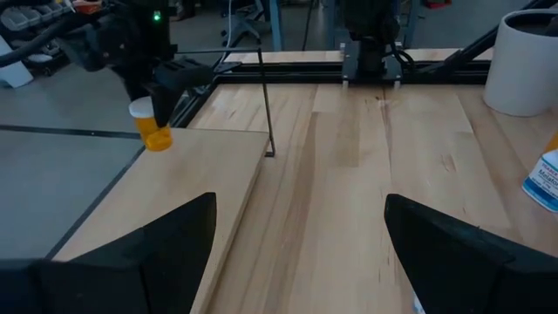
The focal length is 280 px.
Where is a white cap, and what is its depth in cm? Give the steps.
Pixel: (140, 108)
Endpoints: (129, 111), (152, 106)
Size in the image = √((152 - 129)² + (111 - 106)²) = 24 px
Actual size ≈ 2.8 cm
Distance from the camera = focal length · actual size / size in the image = 280 · 2.8 / 24 = 32.7 cm
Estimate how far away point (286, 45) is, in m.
3.01
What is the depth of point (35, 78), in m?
3.13
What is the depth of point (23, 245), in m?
1.43
